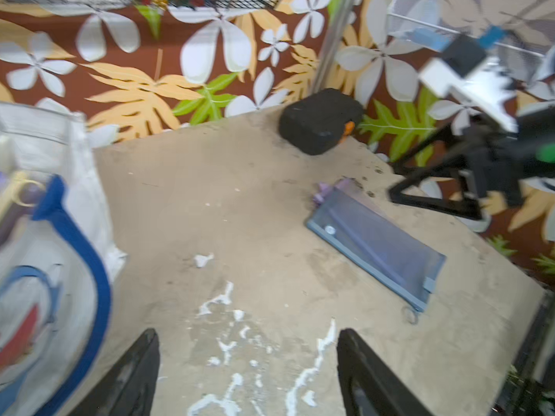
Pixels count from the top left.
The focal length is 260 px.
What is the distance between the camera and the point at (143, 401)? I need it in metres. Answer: 0.08 metres
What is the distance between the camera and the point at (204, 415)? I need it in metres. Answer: 0.30 metres
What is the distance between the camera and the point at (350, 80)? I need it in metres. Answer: 0.80 metres
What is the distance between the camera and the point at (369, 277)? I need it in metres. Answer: 0.48 metres
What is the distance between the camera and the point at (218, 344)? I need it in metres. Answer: 0.35 metres
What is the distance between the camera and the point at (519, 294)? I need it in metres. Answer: 0.55 metres
